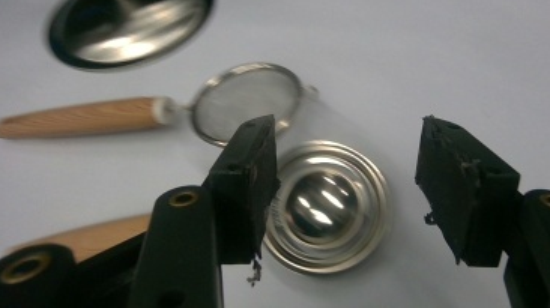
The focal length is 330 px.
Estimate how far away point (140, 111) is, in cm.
20.0
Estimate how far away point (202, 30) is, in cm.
27.5
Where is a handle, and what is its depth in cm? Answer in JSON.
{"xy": [137, 113], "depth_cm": 20.0}
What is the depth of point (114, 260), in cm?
6.3
